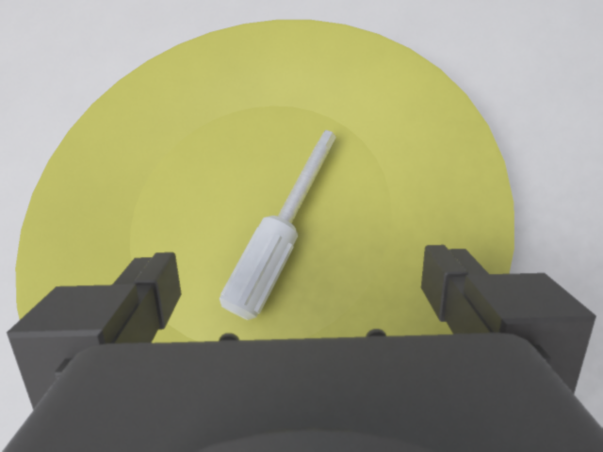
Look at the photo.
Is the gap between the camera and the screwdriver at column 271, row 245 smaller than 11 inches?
yes
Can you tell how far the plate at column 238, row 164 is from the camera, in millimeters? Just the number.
252
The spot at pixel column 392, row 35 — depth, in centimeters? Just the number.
28.1
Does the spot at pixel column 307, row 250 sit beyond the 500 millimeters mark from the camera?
no
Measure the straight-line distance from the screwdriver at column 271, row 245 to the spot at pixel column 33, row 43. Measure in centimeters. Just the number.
29.4
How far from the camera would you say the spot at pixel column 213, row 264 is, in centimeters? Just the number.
22.8
